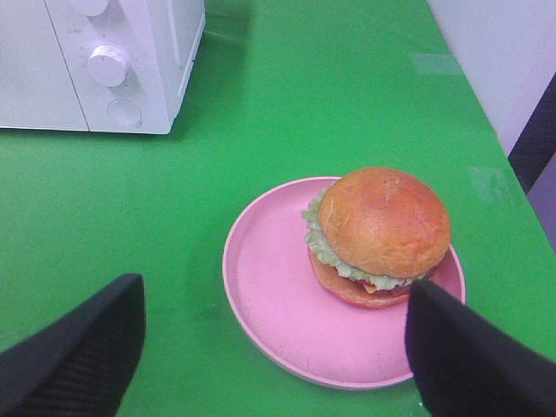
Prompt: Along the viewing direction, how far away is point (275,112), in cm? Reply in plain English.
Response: The distance between the camera and point (275,112) comes out to 57.0 cm.

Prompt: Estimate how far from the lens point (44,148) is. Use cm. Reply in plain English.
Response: Along the camera's viewing axis, point (44,148) is 51.3 cm out.

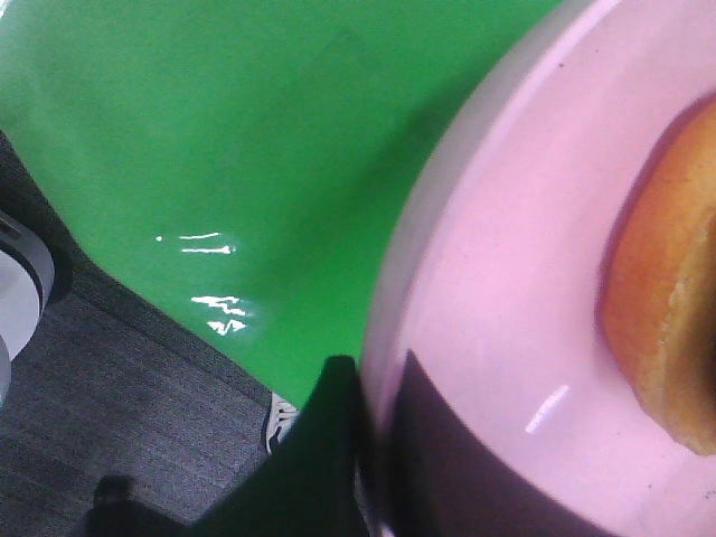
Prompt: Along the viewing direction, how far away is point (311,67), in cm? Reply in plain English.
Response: The distance between the camera and point (311,67) comes out to 20.3 cm.

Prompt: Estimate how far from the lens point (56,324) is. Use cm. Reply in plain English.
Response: Along the camera's viewing axis, point (56,324) is 95.0 cm out.

